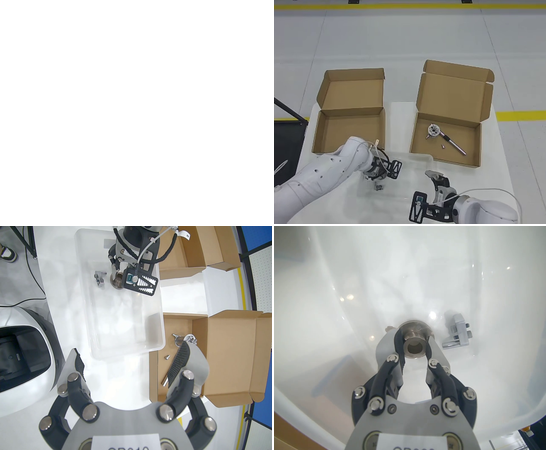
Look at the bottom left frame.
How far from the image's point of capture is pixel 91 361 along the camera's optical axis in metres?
0.326

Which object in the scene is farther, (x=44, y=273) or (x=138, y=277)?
(x=44, y=273)

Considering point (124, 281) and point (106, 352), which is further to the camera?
point (106, 352)

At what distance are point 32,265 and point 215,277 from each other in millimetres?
1742

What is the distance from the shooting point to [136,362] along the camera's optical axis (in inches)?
14.50

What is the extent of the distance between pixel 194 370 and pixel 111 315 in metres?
0.293

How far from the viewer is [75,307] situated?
0.301 meters

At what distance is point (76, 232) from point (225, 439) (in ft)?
8.647

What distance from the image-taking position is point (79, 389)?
0.232 ft

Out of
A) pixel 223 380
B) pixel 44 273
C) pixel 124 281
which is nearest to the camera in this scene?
pixel 124 281

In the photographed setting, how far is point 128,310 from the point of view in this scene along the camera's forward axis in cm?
34.6

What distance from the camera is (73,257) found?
288 mm

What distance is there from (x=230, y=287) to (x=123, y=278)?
163.5 centimetres

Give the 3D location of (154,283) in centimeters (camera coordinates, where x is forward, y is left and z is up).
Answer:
(19.5, -4.2, 10.3)

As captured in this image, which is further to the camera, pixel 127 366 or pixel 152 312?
pixel 127 366

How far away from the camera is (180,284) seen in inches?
15.70

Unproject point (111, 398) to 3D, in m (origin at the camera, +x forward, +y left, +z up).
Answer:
(0.353, 0.072, -0.220)

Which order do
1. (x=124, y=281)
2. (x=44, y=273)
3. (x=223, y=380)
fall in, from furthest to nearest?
(x=223, y=380) > (x=44, y=273) > (x=124, y=281)

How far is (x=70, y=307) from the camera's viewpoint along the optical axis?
298 mm

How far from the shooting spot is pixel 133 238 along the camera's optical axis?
0.173m

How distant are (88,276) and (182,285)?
0.354 metres

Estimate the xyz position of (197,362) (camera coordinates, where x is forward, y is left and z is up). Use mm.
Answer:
(82, -53, -22)

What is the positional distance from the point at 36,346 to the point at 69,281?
0.486m
